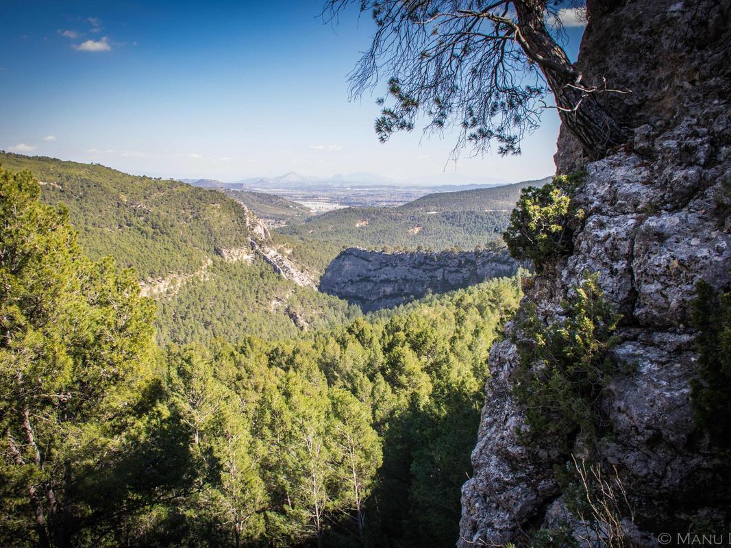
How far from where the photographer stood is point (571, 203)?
6622 millimetres

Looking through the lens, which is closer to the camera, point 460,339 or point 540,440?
point 540,440

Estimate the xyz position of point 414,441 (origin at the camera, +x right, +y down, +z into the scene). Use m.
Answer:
(2.67, 9.17, 19.70)

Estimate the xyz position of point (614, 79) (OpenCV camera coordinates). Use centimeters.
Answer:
(461, -361, 684)

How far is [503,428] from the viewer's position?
648 cm

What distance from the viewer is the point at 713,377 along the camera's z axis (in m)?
3.45

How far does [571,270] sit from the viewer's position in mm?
6286

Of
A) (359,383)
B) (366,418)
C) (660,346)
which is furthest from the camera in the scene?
(359,383)

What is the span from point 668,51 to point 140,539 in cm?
1620

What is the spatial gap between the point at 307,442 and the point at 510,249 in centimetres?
1166

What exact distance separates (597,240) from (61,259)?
10045mm

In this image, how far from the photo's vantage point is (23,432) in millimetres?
6666

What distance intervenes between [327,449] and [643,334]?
45.6 feet

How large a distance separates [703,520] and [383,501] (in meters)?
17.0

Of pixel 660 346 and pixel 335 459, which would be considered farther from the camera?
pixel 335 459

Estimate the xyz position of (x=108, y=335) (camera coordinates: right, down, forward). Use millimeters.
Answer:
(-5351, 1275, 7235)

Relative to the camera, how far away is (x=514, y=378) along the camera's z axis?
21.7ft

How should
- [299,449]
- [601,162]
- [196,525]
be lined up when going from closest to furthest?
1. [601,162]
2. [196,525]
3. [299,449]

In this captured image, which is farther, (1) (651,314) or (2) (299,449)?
(2) (299,449)

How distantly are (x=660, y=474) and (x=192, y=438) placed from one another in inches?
517

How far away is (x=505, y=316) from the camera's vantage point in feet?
27.1

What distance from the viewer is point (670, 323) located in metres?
4.89

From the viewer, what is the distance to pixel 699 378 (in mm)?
3858
